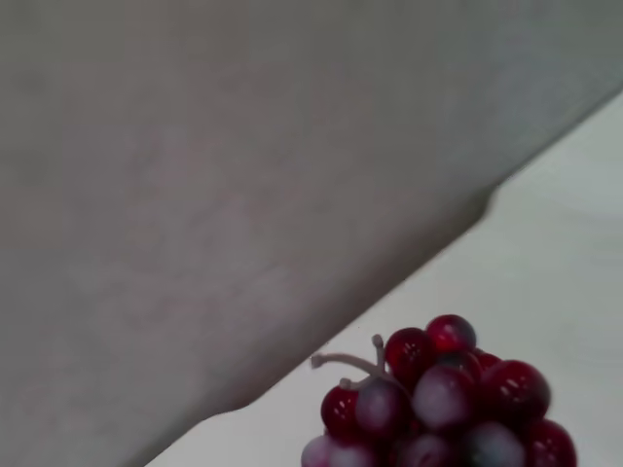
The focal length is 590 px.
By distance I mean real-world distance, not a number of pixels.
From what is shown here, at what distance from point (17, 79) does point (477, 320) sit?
1.399ft

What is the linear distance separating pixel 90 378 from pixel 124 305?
0.235 feet

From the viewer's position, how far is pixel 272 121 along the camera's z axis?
47.9cm

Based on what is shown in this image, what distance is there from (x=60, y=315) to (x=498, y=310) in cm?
38.2

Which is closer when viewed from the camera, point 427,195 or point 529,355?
point 529,355

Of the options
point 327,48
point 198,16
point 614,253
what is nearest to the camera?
point 198,16

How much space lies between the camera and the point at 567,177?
2.138 ft

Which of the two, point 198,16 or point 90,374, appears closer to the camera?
point 198,16

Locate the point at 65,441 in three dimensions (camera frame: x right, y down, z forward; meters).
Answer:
(-0.204, 0.175, 0.511)

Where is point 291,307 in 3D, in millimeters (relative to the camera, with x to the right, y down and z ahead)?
(-13, 70, 573)

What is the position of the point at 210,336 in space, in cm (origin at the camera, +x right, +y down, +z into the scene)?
(-8.6, 9.1, 53.9)

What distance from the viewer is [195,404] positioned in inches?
22.08

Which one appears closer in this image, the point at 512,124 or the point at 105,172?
the point at 105,172

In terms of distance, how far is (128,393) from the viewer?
1.708 ft

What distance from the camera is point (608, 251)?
56.5cm

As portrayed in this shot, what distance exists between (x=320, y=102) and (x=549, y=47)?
0.266 m

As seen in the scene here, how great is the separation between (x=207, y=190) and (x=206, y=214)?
0.070 feet

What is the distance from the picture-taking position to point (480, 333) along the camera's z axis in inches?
21.54

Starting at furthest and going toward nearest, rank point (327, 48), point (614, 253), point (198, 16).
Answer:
point (614, 253)
point (327, 48)
point (198, 16)

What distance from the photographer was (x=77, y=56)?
0.390 metres

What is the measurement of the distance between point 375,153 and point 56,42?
0.281 m

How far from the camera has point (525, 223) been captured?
625 mm

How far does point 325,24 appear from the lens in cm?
46.7
